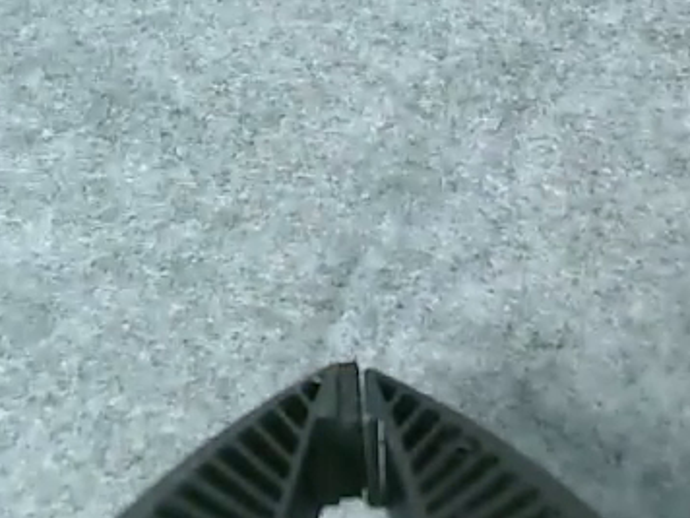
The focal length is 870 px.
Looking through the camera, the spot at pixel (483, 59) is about 19.8 cm away.
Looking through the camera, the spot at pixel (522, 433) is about 16.6 cm away.
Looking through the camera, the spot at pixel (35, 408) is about 17.7 cm away.
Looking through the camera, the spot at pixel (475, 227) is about 18.3 cm away.
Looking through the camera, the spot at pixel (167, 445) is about 17.2 cm away.
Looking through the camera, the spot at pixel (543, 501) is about 9.7 cm away.
